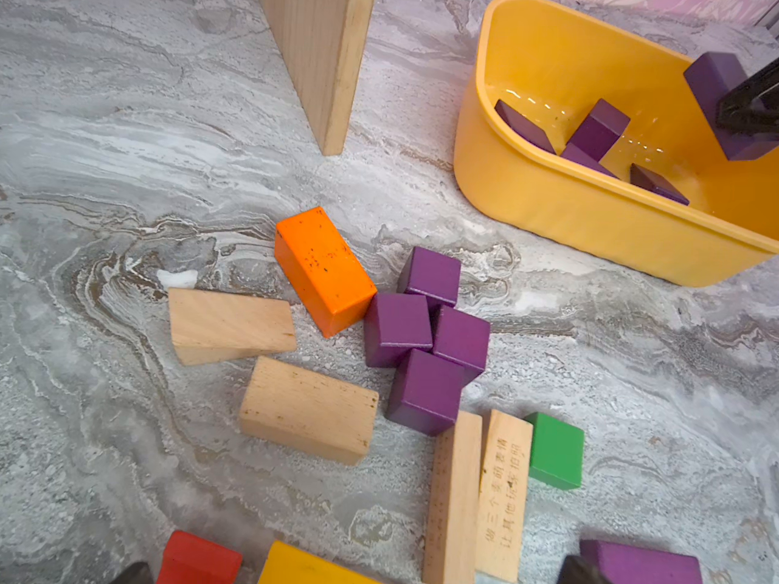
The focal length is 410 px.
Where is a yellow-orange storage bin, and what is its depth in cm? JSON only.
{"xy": [554, 61], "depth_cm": 32.7}
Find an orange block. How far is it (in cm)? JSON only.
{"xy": [328, 277], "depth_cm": 21.6}
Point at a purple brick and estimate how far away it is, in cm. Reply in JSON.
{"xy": [660, 578], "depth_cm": 20.5}
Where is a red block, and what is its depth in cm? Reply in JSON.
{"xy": [198, 573], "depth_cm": 15.4}
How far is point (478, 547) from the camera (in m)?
0.192
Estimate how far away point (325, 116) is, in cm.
26.5
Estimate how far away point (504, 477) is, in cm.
20.9
